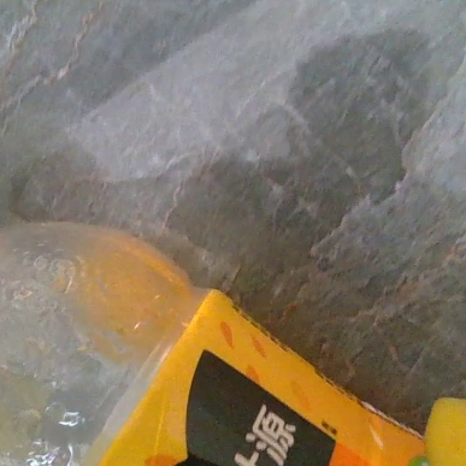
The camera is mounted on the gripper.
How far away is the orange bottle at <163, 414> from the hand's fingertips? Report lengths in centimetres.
~1.2 centimetres

